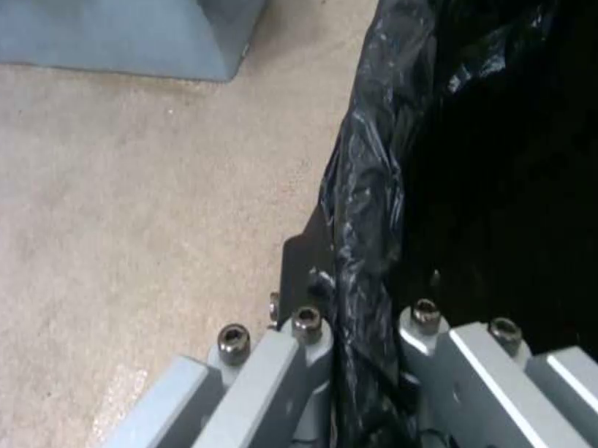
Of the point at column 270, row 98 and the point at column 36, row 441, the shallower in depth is the point at column 36, row 441.
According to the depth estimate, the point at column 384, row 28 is 133 mm from the camera.
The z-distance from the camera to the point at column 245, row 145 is 550 mm.
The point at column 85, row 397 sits 437 mm from the camera.
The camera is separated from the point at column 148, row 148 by 589 mm.
